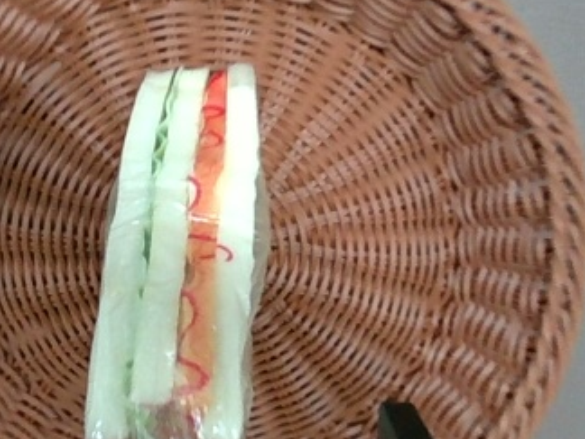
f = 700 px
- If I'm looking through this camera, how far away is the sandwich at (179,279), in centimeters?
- It's roughly 22.4 centimeters from the lens.
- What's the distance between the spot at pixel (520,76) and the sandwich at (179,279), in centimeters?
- Looks like 14.7 centimeters.
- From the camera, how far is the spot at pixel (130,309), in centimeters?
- I'd say 21.8 centimeters.
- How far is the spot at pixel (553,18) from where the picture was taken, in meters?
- It's 0.321 meters away.
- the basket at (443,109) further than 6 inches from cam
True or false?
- true
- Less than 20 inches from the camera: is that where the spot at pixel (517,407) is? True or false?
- true
